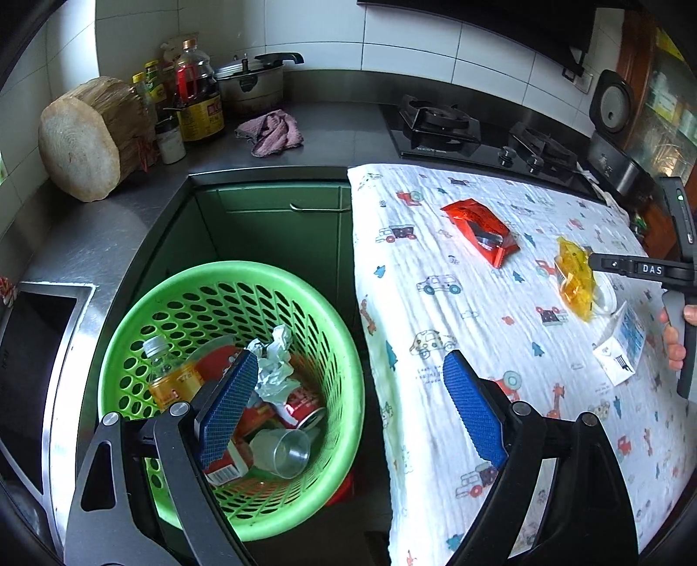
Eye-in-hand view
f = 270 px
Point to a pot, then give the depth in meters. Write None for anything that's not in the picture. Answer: (252,82), 0.535 m
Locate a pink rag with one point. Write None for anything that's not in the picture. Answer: (270,135)
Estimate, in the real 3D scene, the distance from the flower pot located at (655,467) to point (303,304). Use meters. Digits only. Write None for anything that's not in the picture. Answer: None
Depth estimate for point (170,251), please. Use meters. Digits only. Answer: 0.418
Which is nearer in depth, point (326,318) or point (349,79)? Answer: point (326,318)
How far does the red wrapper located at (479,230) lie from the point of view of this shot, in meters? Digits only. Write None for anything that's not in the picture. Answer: 0.305
